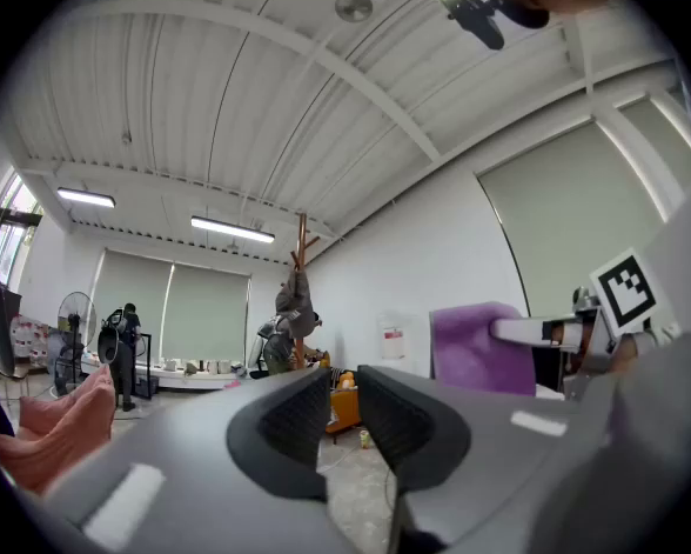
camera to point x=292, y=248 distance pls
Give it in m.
approximately 3.525 meters
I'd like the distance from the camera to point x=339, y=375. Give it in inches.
approximately 90.7 inches
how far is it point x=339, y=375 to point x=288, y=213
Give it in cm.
approximately 244.1 centimeters
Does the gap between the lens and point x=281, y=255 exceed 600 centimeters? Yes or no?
no
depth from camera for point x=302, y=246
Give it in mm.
approximately 798 millimeters
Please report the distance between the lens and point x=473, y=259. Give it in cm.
approximately 133.8 centimeters
